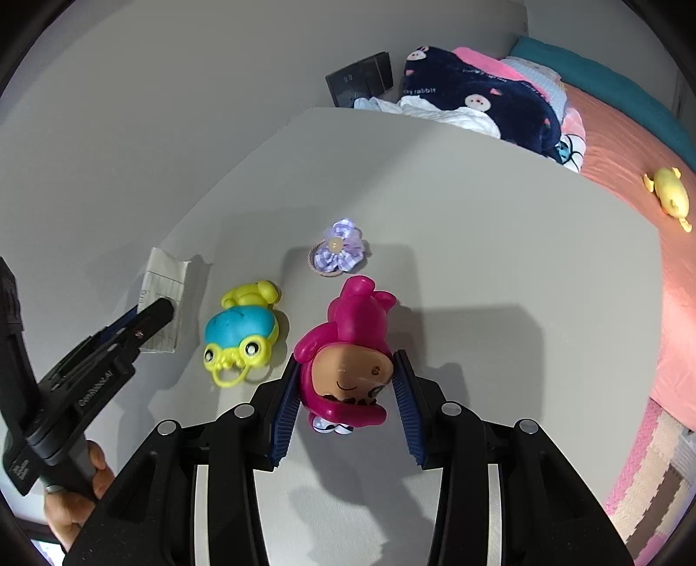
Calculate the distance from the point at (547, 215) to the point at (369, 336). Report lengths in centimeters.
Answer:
Around 17.7 cm.
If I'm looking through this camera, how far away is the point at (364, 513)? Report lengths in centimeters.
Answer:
I'd say 11.0 cm.
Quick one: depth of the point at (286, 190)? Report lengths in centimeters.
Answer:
About 24.5 cm from the camera.
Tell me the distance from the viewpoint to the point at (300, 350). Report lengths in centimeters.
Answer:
Around 10.8 cm.
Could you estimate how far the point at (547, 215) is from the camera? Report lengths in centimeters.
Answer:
Around 16.1 cm.
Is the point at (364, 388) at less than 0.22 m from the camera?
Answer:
yes
